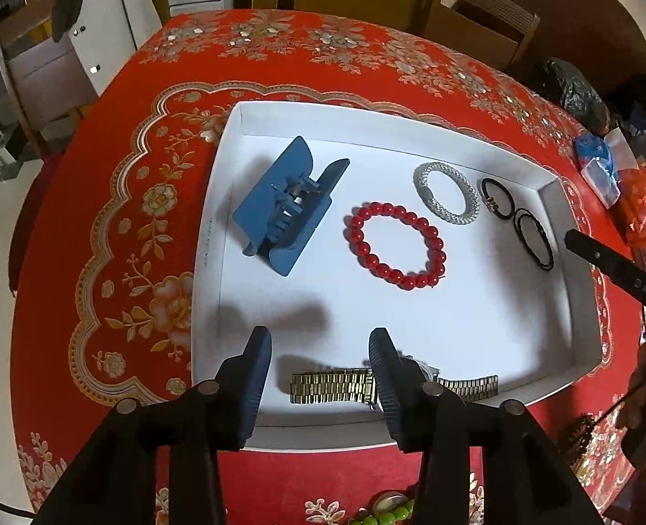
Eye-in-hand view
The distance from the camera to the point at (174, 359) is 14.0 centimetres.
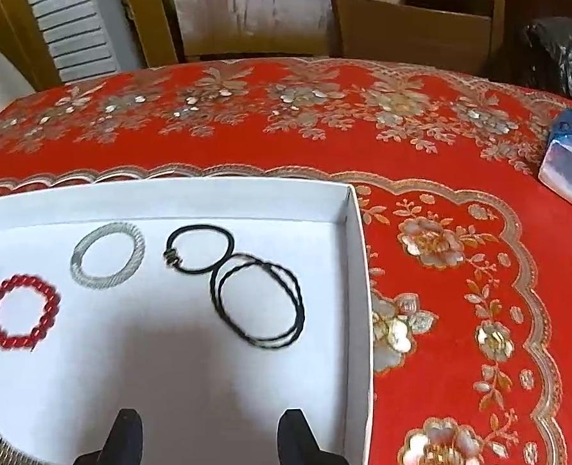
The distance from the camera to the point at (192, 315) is 22.4 centimetres.
